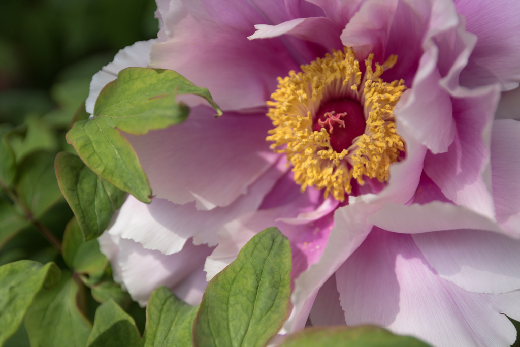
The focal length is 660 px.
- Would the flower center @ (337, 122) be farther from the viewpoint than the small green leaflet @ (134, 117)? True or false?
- true
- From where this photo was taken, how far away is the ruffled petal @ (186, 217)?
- It's 241 millimetres away.
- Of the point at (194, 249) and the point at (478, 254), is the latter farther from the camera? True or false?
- false
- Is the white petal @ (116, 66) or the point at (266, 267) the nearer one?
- The point at (266, 267) is closest.
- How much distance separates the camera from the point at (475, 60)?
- Roughly 211 millimetres.
